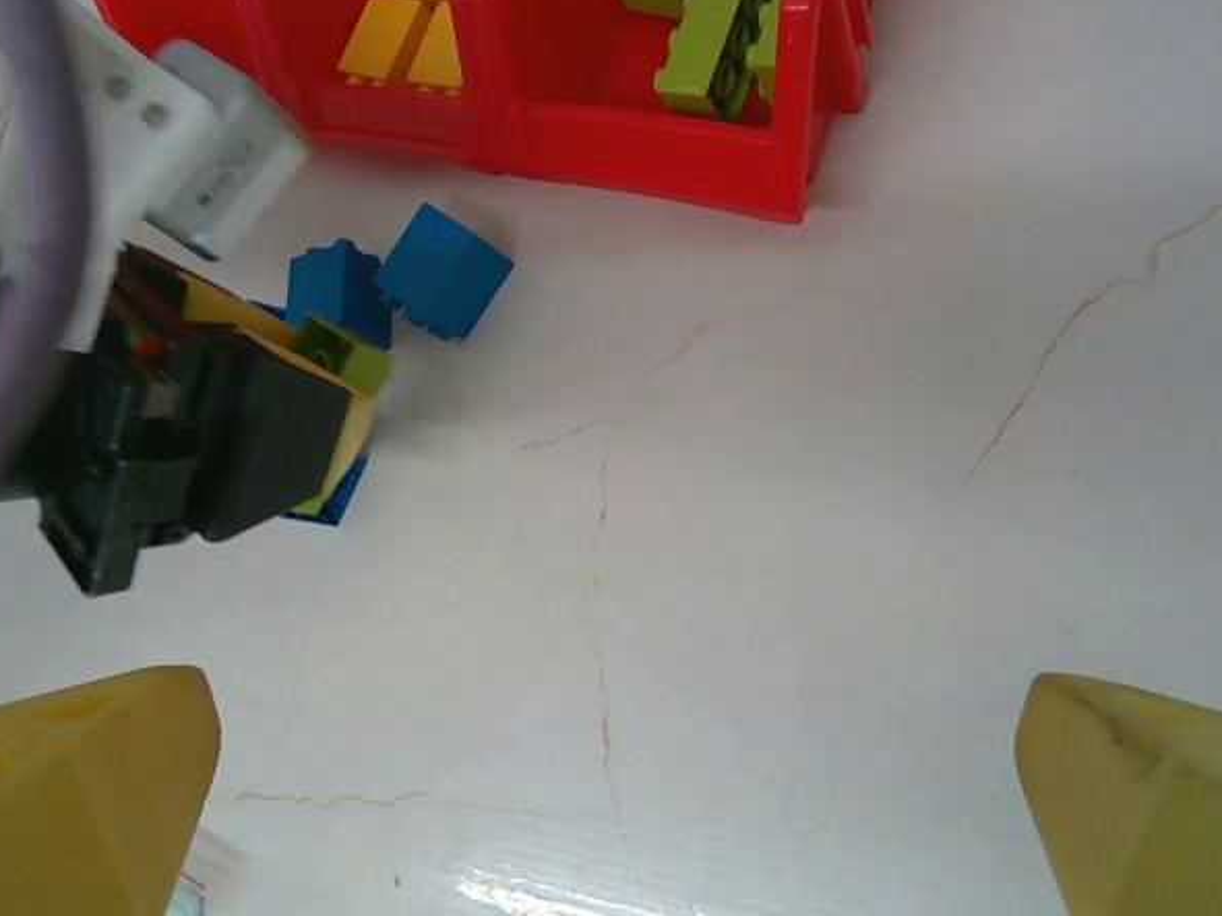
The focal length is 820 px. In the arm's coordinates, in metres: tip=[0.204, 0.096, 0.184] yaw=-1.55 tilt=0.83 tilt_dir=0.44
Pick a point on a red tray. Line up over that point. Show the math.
Red tray: at (557, 104)
Where the gripper would land: (850, 672)
Error right in the picture ≈ -0.079 m
Error up in the picture ≈ 0.193 m
Picture right, in the arm's axes = (cos(yaw), sin(yaw)) = (cos(-1.55), sin(-1.55)) = (0.021, -1.000)
Picture up, in the arm's axes = (-sin(yaw), cos(yaw)) = (1.000, 0.021)
Move = error right × picture right + error up × picture up = -0.079 × (0.021, -1.000) + 0.193 × (1.000, 0.021) = (0.191, 0.083) m
New position = tip + move = (0.204, 0.096) + (0.191, 0.083) = (0.395, 0.179) m
Distance to move = √(0.191² + 0.083²) = 0.208 m
Lined up already (within 0.02 m)? 0.208 ≥ 0.02, so no
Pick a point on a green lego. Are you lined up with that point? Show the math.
Green lego: at (704, 79)
Where the gripper would land: (850, 672)
Error right in the picture ≈ -0.028 m
Error up in the picture ≈ 0.195 m
Picture right, in the arm's axes = (cos(yaw), sin(yaw)) = (cos(-1.55), sin(-1.55)) = (0.021, -1.000)
Picture up, in the arm's axes = (-sin(yaw), cos(yaw)) = (1.000, 0.021)
Move = error right × picture right + error up × picture up = -0.028 × (0.021, -1.000) + 0.195 × (1.000, 0.021) = (0.194, 0.032) m
New position = tip + move = (0.204, 0.096) + (0.194, 0.032) = (0.398, 0.128) m
Distance to move = √(0.194² + 0.032²) = 0.197 m
Lined up (within 0.02 m)? 0.197 ≥ 0.02, so no
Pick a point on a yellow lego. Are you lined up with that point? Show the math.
Yellow lego: at (383, 46)
Where the gripper would land: (850, 672)
Error right in the picture ≈ -0.172 m
Error up in the picture ≈ 0.259 m
Picture right, in the arm's axes = (cos(yaw), sin(yaw)) = (cos(-1.55), sin(-1.55)) = (0.021, -1.000)
Picture up, in the arm's axes = (-sin(yaw), cos(yaw)) = (1.000, 0.021)
Move = error right × picture right + error up × picture up = -0.172 × (0.021, -1.000) + 0.259 × (1.000, 0.021) = (0.255, 0.177) m
New position = tip + move = (0.204, 0.096) + (0.255, 0.177) = (0.459, 0.273) m
Distance to move = √(0.255² + 0.177²) = 0.310 m
Lined up (within 0.02 m)? 0.310 ≥ 0.02, so no
